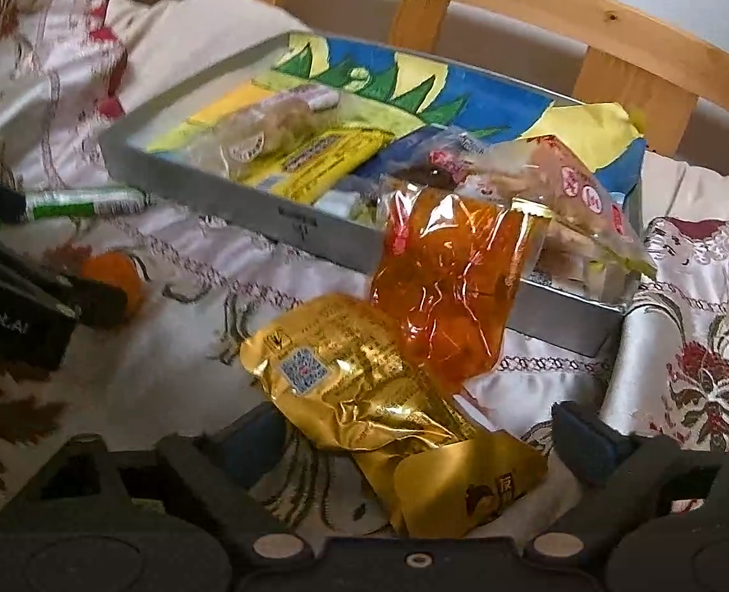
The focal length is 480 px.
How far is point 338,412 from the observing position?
152 mm

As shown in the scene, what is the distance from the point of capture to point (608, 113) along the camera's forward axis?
1.119 ft

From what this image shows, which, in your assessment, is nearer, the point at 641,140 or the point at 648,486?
the point at 648,486

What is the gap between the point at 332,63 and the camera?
0.43 metres

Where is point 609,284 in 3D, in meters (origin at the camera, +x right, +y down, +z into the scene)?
(0.115, -0.005, 0.205)

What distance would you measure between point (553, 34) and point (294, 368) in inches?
15.84

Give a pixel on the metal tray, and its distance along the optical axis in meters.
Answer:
(248, 208), 0.259 meters

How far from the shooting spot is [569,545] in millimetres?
53

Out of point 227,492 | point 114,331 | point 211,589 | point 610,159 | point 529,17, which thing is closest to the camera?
point 211,589

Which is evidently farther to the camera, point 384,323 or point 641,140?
point 641,140

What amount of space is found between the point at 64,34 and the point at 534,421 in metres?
0.53

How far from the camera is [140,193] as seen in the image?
0.912 ft

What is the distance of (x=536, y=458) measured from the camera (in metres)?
0.16

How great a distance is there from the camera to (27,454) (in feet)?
0.46

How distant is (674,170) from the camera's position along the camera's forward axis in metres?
0.33

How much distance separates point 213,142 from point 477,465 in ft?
0.81

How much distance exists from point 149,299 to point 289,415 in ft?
0.36

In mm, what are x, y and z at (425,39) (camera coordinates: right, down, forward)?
(55, -252, 419)
